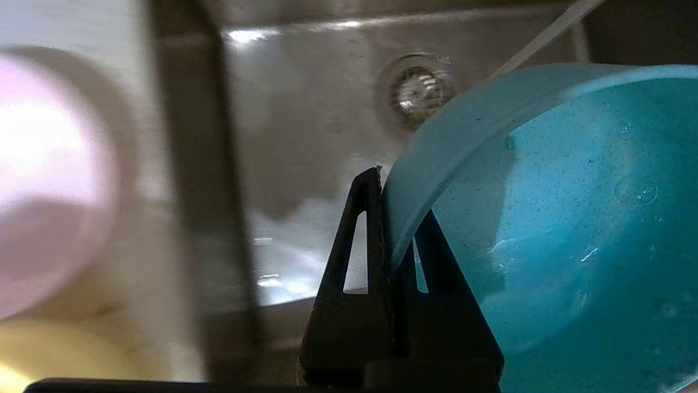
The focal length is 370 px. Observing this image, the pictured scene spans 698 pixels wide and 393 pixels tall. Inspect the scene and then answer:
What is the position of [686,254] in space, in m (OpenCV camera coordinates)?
(0.125, 0.021, 0.138)

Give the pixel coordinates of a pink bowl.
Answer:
(31,177)

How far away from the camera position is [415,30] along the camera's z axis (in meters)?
0.459

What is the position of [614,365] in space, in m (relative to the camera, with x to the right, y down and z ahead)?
(0.104, 0.066, 0.145)

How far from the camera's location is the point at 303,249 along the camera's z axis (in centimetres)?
42.7

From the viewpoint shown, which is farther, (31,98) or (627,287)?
(31,98)

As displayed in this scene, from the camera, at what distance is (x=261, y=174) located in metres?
0.422

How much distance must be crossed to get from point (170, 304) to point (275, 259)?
216 millimetres

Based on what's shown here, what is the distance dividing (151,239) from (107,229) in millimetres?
27

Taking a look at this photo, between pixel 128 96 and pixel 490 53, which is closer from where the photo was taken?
pixel 128 96

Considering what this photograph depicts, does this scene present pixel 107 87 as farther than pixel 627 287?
Yes

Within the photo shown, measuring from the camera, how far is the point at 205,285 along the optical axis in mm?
257

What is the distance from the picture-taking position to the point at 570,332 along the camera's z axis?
0.158 meters

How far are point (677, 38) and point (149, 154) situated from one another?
1.599 feet

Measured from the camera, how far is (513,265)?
16.5cm

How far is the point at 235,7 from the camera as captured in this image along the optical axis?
39.4 centimetres

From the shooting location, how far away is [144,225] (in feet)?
0.679

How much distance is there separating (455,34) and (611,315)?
406 mm
